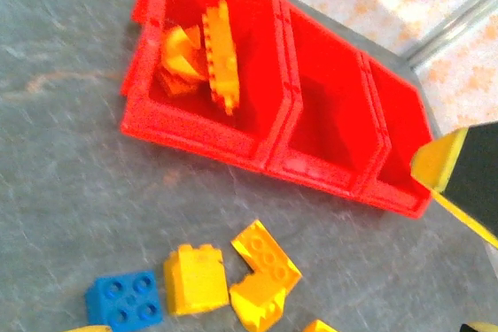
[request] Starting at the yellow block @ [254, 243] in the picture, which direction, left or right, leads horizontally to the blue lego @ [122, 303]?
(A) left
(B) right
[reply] A
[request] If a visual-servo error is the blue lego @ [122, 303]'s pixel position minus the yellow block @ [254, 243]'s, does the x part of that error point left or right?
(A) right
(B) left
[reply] B
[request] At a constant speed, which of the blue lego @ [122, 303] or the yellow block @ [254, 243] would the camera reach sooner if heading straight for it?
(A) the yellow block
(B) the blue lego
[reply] B
